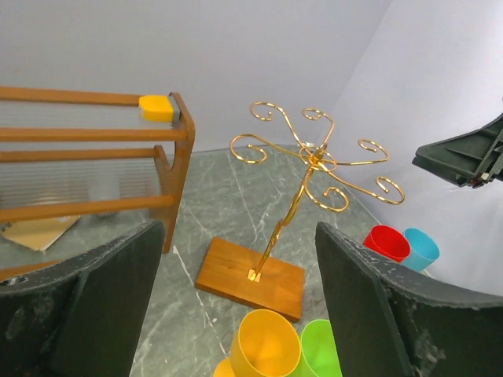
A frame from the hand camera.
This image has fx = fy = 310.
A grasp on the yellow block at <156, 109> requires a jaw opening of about 4.5 centimeters.
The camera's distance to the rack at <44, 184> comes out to 47.5 centimeters.
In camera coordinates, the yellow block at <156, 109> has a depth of 42.6 centimeters.
